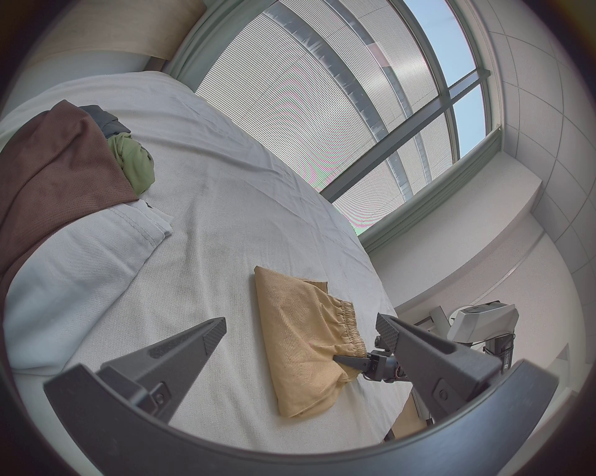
> Depth estimate for the spot at pixel (296, 234), please. Reply in plain English.
Somewhere near 52.0 centimeters.
> How far are the spot at pixel (439, 252) and the spot at pixel (224, 299) from each other? Reply in plain English.
They're about 217.7 centimeters apart.
> depth of the spot at pixel (439, 252)
Reply in plain English.
It's roughly 149.4 centimeters from the lens.
> Where along the depth axis is the spot at pixel (251, 200), counting from the camera? Reply in plain English.
43.9 centimeters from the camera.
> Camera distance of the spot at pixel (418, 226)? Reply in plain English.
176.0 centimeters or so.
> Distance of the spot at pixel (222, 176) from the lens? Reply in plain English.
Roughly 39.3 centimeters.
> How far would I have to move to get from the spot at pixel (296, 234) to the spot at pixel (418, 226) in a straight line? Reply in plain English.
Best guess: 199.1 centimeters.
> The spot at pixel (222, 176) from the spot at pixel (222, 190), distance? Reply in plain English.
6.2 centimeters or so.
